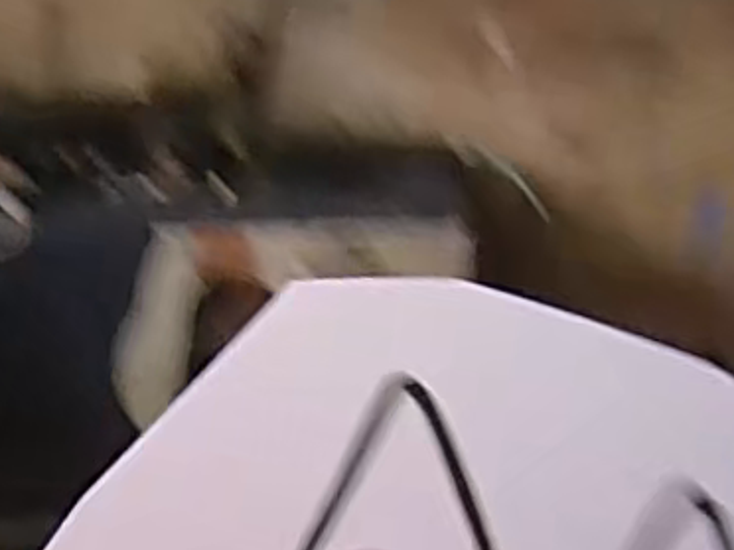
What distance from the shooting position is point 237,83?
3.761 ft

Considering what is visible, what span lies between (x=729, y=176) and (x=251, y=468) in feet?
3.849

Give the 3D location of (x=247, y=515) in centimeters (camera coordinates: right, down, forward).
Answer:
(-1.2, 2.4, 11.9)

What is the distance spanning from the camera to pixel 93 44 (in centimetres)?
112.7

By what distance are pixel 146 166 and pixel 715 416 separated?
0.933 m

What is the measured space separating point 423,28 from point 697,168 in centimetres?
31.9

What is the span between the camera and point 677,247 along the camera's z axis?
1249mm

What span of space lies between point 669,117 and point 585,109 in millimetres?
85

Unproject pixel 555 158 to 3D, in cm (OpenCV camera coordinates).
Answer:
(19.7, -12.2, 124.9)

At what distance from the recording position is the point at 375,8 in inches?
45.55

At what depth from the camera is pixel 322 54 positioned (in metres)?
1.161

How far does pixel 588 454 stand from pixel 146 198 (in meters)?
0.885

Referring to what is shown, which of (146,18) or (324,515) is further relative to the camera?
(146,18)

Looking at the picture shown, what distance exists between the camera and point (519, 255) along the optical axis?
110.9 centimetres

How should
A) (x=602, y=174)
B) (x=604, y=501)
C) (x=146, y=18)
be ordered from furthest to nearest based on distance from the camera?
(x=602, y=174), (x=146, y=18), (x=604, y=501)

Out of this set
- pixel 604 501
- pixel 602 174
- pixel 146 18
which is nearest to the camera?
pixel 604 501

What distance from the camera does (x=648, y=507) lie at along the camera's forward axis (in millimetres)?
117

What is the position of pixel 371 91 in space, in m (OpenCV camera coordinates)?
(0.004, -0.185, 1.188)

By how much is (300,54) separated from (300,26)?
2.8cm

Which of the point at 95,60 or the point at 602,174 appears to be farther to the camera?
the point at 602,174

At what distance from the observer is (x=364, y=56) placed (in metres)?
1.173

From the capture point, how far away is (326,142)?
1128 millimetres

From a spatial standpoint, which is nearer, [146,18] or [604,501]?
[604,501]
